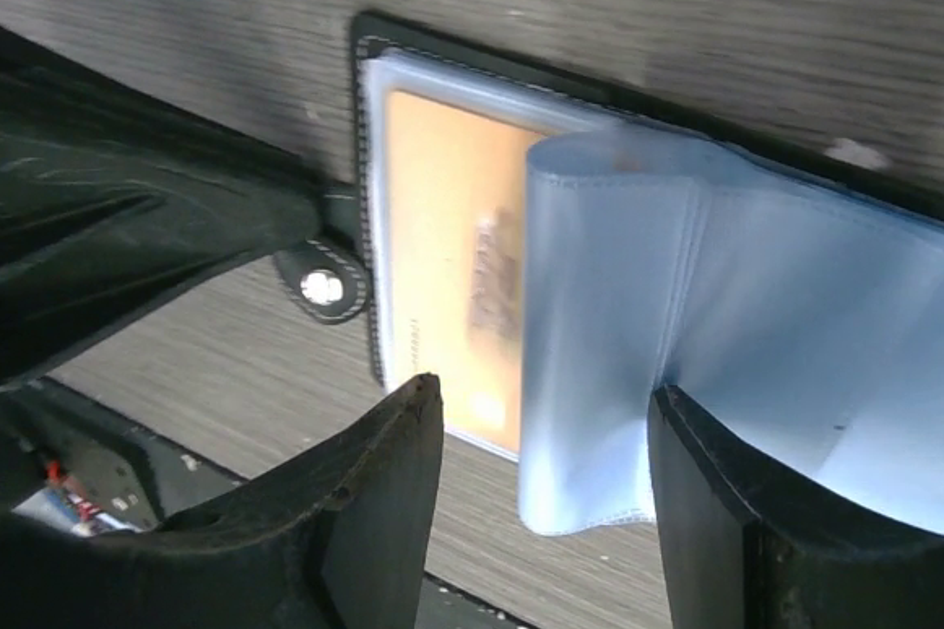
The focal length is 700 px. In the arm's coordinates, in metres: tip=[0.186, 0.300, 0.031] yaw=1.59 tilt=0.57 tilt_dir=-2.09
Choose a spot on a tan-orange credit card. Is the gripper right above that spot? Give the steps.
Tan-orange credit card: at (455, 150)
Where the gripper would land: (543, 395)
Error right in the picture ≈ -0.024 m
Error up in the picture ≈ 0.047 m
Picture right, in the arm's axes = (cos(yaw), sin(yaw)) = (cos(1.59), sin(1.59)) = (-0.019, 1.000)
Picture up, in the arm's axes = (-sin(yaw), cos(yaw)) = (-1.000, -0.019)
Move = error right × picture right + error up × picture up = -0.024 × (-0.019, 1.000) + 0.047 × (-1.000, -0.019) = (-0.047, -0.025) m
Goal = tip + move = (0.186, 0.300) + (-0.047, -0.025) = (0.139, 0.275) m
Length of the move = √((-0.047)² + (-0.025)²) = 0.053 m
Lined up (within 0.02 m)? 0.053 ≥ 0.02, so no
